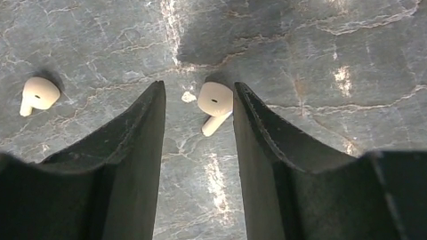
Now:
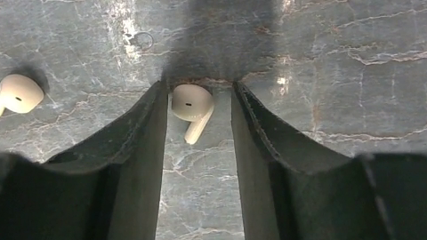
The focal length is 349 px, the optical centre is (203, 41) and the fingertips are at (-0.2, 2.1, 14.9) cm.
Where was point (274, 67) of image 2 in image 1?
[249, 47]
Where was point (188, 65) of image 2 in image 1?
[172, 54]
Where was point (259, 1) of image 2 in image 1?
out of view
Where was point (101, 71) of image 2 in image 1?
[103, 67]
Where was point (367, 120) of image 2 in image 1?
[351, 90]
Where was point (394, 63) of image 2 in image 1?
[364, 30]
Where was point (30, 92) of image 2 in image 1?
[48, 90]
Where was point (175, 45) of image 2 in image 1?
[158, 37]
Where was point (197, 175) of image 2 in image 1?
[201, 157]
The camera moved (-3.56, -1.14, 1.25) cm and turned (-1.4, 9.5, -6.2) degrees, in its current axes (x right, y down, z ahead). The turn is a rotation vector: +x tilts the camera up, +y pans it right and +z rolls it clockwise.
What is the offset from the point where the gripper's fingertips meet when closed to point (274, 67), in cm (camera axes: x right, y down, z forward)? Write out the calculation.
Same point in image 1: (249, 47)
Lens distortion: small
With the camera's turn undone = (249, 47) rotated by (1.4, -9.5, 6.2) degrees = (191, 40)
Disparity in x = 191 - 274 = -83 px
Pixels from centre = 191 - 203 = -12 px
Depth = (focal length * move right - pixels from centre * move ahead) / disparity = (349 * (-3.56) - (-12) * 1.25) / (-83) = (-1242.44 - (-15)) / (-83) = -1227.44 / (-83) = 14.8 cm
Right of the camera = (x - centre x) * depth / focal length = (274 - 203) * 14.8 / 349 = 3.0 cm
Down from the camera = (y - centre y) * depth / focal length = (67 - 41) * 14.8 / 349 = 1.1 cm
From the fingertips = (right, down, depth) - fingertips = (3.0, 1.1, 14.8) - (-0.2, 2.1, 14.9) = (3.2, -1.0, -0.1) cm
Would the fingertips close on that exact spot? maybe
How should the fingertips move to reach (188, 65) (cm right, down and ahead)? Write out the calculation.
Same point in image 1: (172, 54)
Lens distortion: small
With the camera's turn undone = (172, 54) rotated by (1.4, -9.5, 6.2) degrees = (112, 39)
Disparity in x = 112 - 188 = -76 px
Pixels from centre = 112 - 203 = -91 px
Depth = (focal length * move right - pixels from centre * move ahead) / disparity = (349 * (-3.56) - (-91) * 1.25) / (-76) = (-1242.44 - (-113.75)) / (-76) = -1128.69 / (-76) = 14.9 cm
Right of the camera = (x - centre x) * depth / focal length = (188 - 203) * 14.9 / 349 = -0.6 cm
Down from the camera = (y - centre y) * depth / focal length = (65 - 41) * 14.9 / 349 = 1.0 cm
From the fingertips = (right, down, depth) - fingertips = (-0.6, 1.0, 14.9) - (-0.2, 2.1, 14.9) = (-0.4, -1.1, 0.0) cm
Would the fingertips close on that exact spot? maybe
